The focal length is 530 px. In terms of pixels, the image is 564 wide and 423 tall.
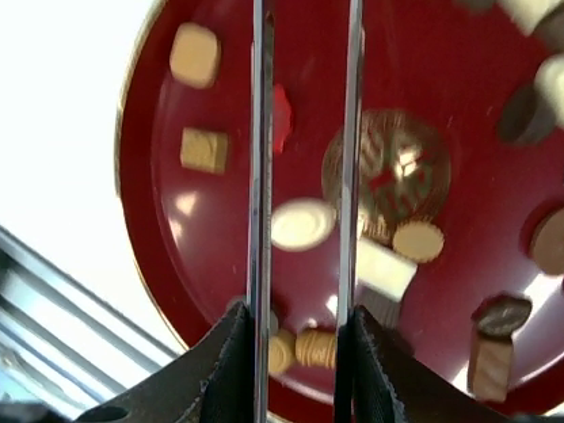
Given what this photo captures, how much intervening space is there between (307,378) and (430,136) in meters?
0.16

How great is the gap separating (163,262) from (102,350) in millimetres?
86

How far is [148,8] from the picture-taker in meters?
0.32

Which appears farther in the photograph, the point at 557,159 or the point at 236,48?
the point at 236,48

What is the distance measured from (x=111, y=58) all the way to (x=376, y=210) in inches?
7.12

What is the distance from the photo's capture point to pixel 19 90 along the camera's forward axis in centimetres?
34.7

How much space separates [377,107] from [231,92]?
0.08 m

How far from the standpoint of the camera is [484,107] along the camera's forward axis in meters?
0.27

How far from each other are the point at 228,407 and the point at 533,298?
0.809 feet

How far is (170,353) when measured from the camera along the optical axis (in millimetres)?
343

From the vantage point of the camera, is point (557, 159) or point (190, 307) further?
point (190, 307)

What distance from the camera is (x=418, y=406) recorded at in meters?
0.08

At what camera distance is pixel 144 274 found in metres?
0.31

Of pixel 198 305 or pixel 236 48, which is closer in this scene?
pixel 236 48

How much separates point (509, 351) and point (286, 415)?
130mm

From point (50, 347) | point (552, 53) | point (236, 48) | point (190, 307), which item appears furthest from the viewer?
point (50, 347)

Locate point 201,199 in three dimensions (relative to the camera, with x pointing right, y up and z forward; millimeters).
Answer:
(-48, 6, 320)

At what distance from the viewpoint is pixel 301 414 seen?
1.000 ft

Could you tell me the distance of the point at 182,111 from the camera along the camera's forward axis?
316 millimetres

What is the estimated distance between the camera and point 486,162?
275mm

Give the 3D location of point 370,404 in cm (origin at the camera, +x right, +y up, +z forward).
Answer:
(1.3, -2.9, 7.7)

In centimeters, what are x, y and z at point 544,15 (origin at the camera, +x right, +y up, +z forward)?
(12.4, 9.3, 25.1)

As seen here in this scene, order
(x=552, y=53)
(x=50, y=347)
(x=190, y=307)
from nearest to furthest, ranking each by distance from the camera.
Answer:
(x=552, y=53)
(x=190, y=307)
(x=50, y=347)
